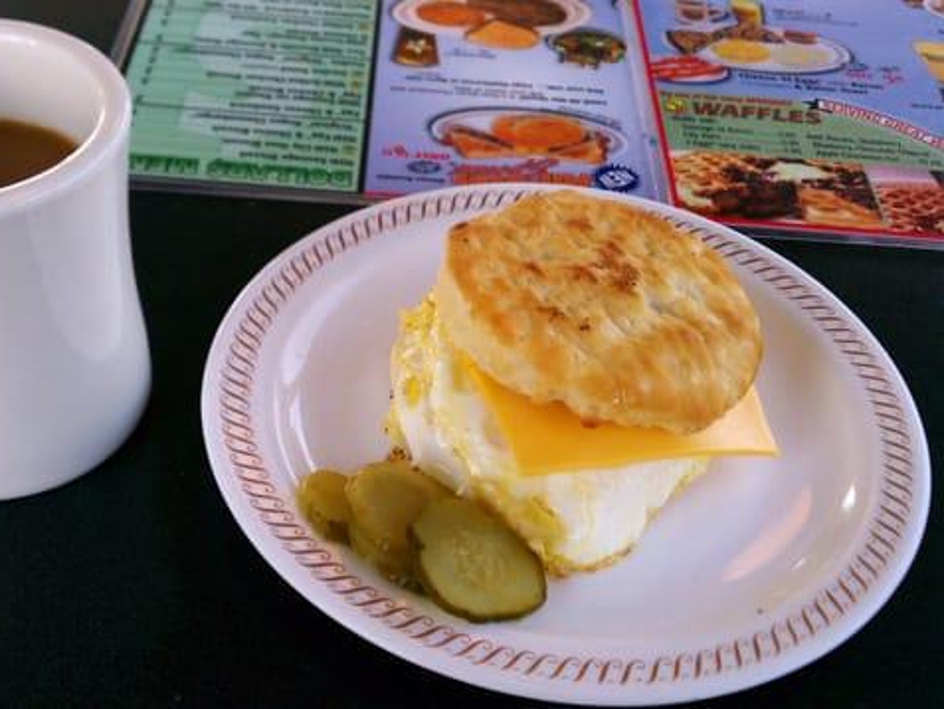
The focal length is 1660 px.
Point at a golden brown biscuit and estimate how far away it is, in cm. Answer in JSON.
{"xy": [600, 309], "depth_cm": 42.9}
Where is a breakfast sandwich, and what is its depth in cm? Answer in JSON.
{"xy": [576, 373], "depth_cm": 41.2}
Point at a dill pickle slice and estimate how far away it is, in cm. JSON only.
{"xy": [475, 563], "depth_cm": 40.7}
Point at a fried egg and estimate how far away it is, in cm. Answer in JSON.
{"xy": [493, 470], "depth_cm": 43.0}
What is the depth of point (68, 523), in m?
0.445
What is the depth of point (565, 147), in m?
0.591
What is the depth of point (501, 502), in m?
0.432
